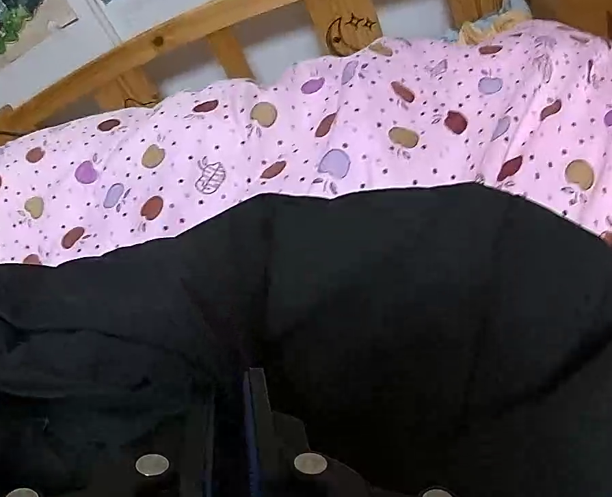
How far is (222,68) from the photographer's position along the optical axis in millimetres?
723

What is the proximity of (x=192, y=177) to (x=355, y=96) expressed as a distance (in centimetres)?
11.6

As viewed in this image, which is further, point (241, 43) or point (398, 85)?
point (241, 43)

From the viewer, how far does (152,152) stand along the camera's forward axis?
0.270 meters

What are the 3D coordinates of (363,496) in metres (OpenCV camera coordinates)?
(0.012, 0.045, 0.068)

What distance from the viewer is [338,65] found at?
28.0cm

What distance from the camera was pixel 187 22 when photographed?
0.641 m

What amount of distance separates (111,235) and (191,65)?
0.583m

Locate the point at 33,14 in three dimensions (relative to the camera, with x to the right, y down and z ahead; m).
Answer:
(-0.493, -0.474, 0.600)

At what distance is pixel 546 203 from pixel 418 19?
2.191ft

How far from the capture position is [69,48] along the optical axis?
2.206 feet

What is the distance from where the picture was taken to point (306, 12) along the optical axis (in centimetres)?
66.8

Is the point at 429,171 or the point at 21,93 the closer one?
the point at 429,171

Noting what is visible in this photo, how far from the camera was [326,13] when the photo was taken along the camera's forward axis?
65.4cm

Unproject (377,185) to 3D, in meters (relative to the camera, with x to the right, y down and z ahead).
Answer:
(0.038, -0.032, 0.217)

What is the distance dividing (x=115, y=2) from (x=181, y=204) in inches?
24.76

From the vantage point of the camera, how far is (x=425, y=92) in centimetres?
25.1

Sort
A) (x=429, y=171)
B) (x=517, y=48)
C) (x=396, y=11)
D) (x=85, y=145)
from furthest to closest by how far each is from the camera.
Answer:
(x=396, y=11) → (x=85, y=145) → (x=517, y=48) → (x=429, y=171)

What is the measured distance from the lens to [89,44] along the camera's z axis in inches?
26.60

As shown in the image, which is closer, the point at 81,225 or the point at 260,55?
the point at 81,225

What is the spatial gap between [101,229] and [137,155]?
5.8 cm

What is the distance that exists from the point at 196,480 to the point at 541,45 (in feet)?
1.034

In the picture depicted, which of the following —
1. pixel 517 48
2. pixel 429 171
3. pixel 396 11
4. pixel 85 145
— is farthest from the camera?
pixel 396 11
